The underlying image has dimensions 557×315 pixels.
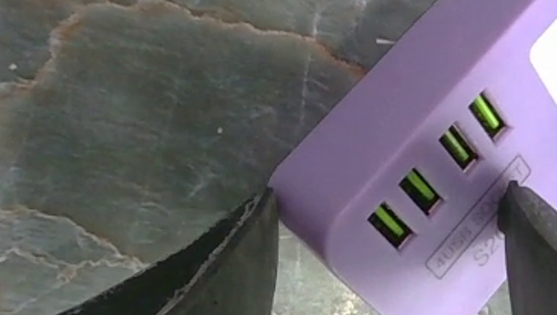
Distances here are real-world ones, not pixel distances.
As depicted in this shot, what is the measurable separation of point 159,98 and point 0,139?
29 mm

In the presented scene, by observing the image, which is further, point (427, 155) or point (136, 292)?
point (427, 155)

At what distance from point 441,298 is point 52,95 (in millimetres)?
89

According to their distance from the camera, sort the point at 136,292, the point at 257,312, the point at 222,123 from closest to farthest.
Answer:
the point at 136,292, the point at 257,312, the point at 222,123

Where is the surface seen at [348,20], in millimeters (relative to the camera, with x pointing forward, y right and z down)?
(150, 16, -31)

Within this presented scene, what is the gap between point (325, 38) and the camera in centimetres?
15.0

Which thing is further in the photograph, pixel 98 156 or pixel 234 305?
pixel 98 156

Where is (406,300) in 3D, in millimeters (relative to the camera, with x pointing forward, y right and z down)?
(141, 28, 31)

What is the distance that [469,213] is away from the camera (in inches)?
5.53

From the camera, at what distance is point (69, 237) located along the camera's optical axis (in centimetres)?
14.3

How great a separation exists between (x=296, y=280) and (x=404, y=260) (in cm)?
3.7

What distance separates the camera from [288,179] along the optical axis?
0.142 metres

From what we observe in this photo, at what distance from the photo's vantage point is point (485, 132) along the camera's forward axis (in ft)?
0.446

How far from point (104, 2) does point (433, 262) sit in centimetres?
8.4

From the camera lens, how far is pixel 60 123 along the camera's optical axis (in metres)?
0.136

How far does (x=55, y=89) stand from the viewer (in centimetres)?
13.3

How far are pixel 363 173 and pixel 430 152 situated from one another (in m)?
0.015

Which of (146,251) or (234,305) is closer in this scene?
(234,305)

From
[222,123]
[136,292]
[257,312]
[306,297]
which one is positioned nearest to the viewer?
[136,292]

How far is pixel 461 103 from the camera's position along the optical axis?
0.433ft

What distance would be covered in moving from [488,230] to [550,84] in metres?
0.035

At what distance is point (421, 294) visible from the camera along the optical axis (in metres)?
0.142

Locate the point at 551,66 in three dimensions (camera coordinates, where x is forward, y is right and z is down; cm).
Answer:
(13.7, 6.0, -2.0)
